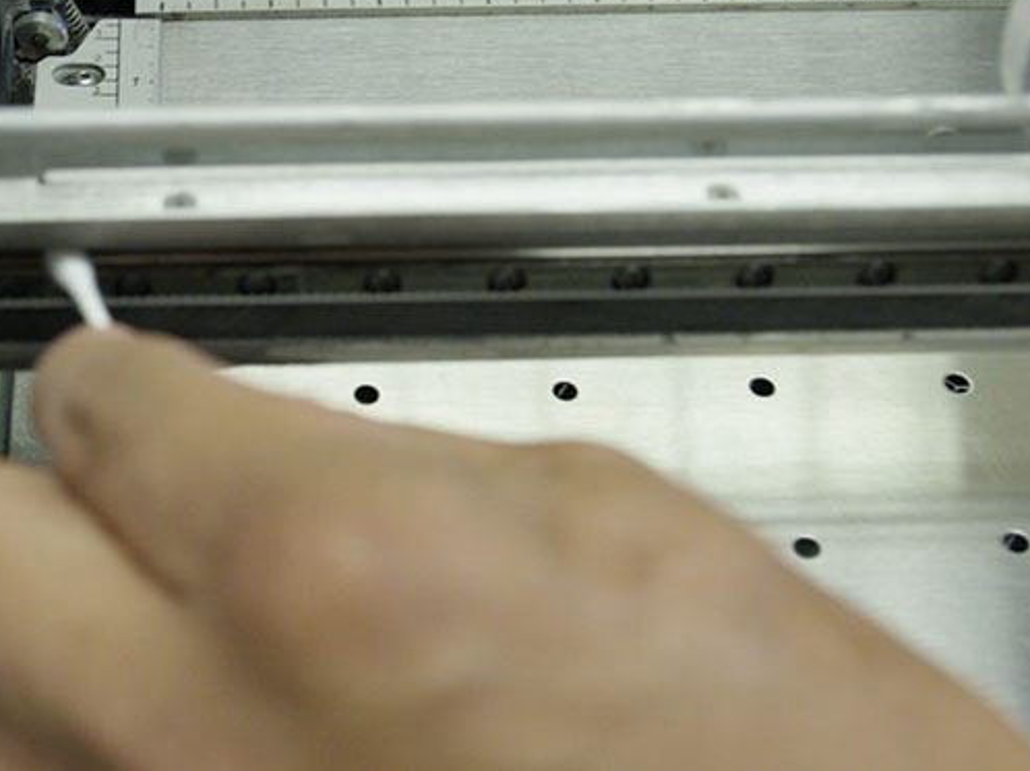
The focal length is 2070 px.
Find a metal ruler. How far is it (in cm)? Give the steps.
Pixel: (104, 69)
Edges: (36, 96), (158, 48)
Size in the image = sqrt((158 - 36)^2 + (96 - 48)^2) = 131 px
Physical size: about 3.1 cm
Depth = focal length * physical size / size in the image = 2070 * 3.1 / 131 = 49.0 cm
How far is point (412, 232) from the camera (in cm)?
37.7
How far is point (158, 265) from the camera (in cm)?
38.0
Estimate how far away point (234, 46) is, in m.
0.494
